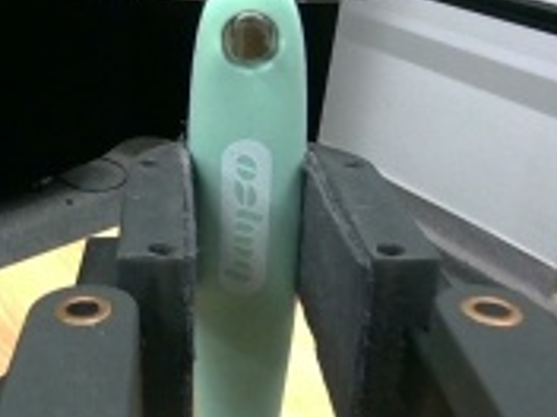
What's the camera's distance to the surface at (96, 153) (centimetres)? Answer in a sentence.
The distance between the lens and the surface at (96, 153) is 184.8 cm.

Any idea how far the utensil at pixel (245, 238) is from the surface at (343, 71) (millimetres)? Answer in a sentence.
Measured in 3D, the distance from the utensil at pixel (245, 238) to the surface at (343, 71) is 1861 mm.

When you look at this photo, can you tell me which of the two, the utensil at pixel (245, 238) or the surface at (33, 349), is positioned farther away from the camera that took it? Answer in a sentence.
Depth comparison of the utensil at pixel (245, 238) and the surface at (33, 349): the farther is the utensil at pixel (245, 238).

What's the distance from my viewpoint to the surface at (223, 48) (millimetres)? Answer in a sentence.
The camera sees the surface at (223, 48) at a depth of 92 mm.

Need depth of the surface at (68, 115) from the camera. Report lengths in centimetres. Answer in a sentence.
The camera is separated from the surface at (68, 115) by 171.7 cm.

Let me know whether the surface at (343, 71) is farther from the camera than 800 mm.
Yes

